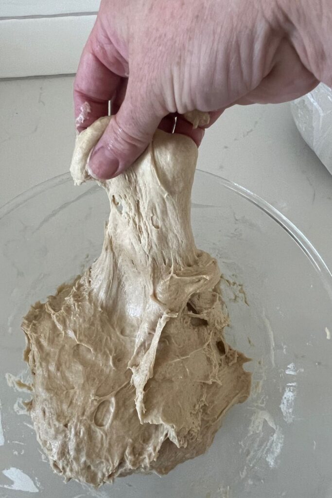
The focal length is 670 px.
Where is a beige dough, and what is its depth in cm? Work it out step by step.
Location: (134, 331)
Opposite edges: (112, 478), (162, 132)
Apparent size = √((162 - 112)² + (478 - 132)²) = 350 px
Real size ≈ 26.0 cm
Depth = focal length · real size / apparent size = 670 · 26.0 / 350 = 49.8 cm
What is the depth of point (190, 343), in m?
0.51
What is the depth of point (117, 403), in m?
0.50
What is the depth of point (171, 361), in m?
0.50
